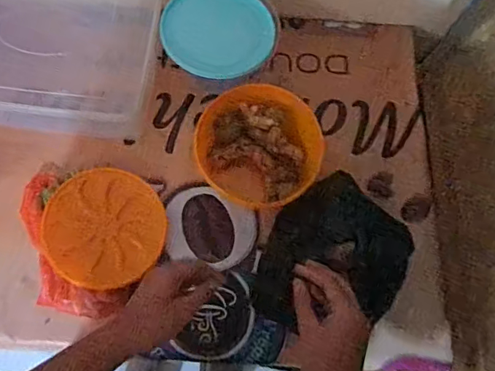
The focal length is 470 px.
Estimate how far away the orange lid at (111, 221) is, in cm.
75.0
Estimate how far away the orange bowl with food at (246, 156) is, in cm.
76.3
